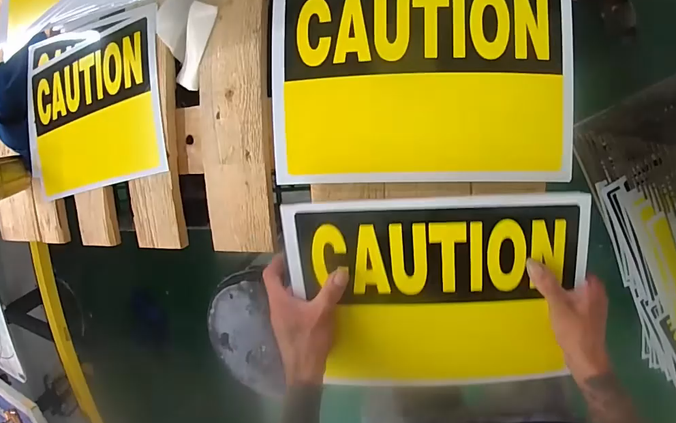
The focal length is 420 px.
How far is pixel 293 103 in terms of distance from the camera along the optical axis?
488 mm

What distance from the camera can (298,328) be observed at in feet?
1.576

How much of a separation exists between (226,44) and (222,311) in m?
0.511

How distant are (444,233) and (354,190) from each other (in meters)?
0.134

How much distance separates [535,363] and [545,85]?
13.81 inches

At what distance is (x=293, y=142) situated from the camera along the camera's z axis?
0.500m

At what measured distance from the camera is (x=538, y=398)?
0.509 metres

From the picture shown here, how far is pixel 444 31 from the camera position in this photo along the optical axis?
42.6 cm

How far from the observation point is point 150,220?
619 mm

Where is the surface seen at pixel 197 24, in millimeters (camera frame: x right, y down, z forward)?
(-211, -254, 526)

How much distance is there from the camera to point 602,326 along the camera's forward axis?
0.390m

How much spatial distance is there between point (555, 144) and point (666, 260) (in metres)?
0.476

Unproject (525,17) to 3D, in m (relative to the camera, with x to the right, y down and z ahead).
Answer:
(0.197, -0.221, 0.398)

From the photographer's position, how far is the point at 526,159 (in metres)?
0.436

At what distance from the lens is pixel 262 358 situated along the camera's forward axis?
2.652 ft

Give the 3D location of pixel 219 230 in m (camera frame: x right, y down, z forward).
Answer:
(-0.175, 0.026, 0.598)
